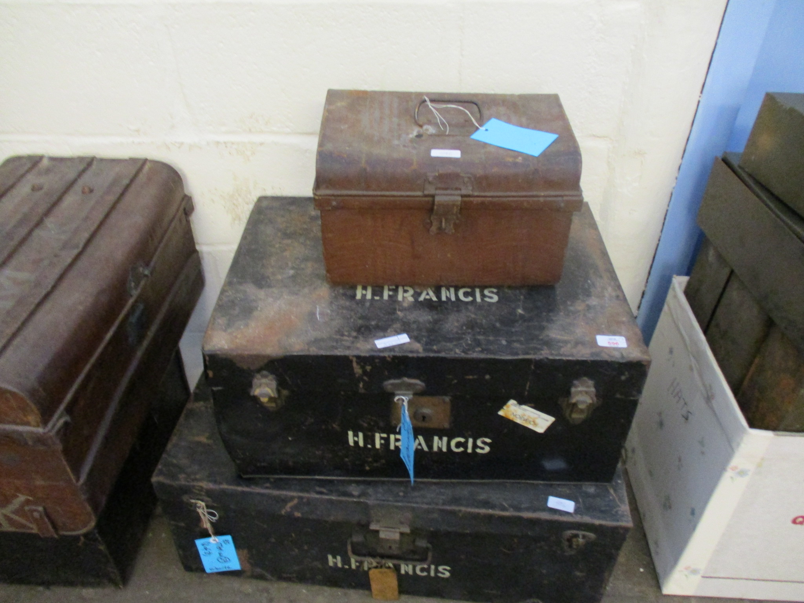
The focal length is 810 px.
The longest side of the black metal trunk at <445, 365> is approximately 22.4 inches.
